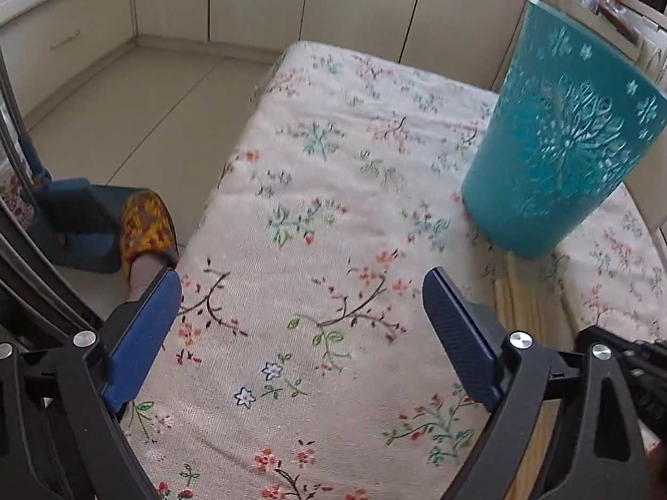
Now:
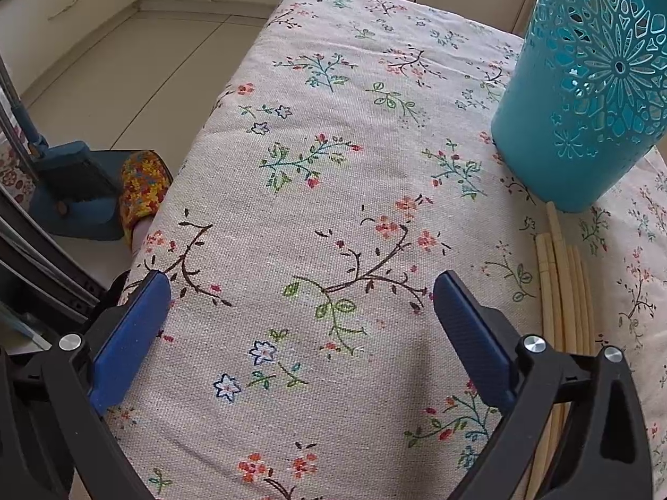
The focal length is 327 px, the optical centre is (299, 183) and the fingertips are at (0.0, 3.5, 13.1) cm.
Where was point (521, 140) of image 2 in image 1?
[485, 201]
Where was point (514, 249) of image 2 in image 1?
[474, 291]
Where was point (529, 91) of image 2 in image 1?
[493, 160]
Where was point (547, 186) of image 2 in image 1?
[508, 238]
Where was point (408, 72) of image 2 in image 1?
[391, 140]
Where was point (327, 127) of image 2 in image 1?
[321, 192]
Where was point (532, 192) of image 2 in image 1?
[494, 244]
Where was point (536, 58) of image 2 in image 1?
[500, 132]
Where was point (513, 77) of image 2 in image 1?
[482, 146]
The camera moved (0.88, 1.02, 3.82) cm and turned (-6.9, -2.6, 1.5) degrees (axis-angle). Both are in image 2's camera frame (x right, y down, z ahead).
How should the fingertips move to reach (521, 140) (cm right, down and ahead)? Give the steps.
Match in image 1: (485, 201)
Lens distortion: too large to triangulate
Estimated depth ≈ 16.2 cm
Right of the camera ≈ 13.3 cm
Down from the camera ≈ -2.6 cm
Offset = (right, down, depth) - fingertips = (13.3, -2.6, 16.2) - (0.0, 3.5, 13.1) = (13.3, -6.1, 3.1) cm
Between the fingers? no
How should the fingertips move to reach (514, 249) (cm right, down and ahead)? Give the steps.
Match in image 1: (474, 291)
Lens distortion: too large to triangulate
Estimated depth ≈ 14.1 cm
Right of the camera ≈ 11.1 cm
Down from the camera ≈ 3.4 cm
Offset = (right, down, depth) - fingertips = (11.1, 3.4, 14.1) - (0.0, 3.5, 13.1) = (11.1, -0.1, 1.0) cm
Between the fingers? no
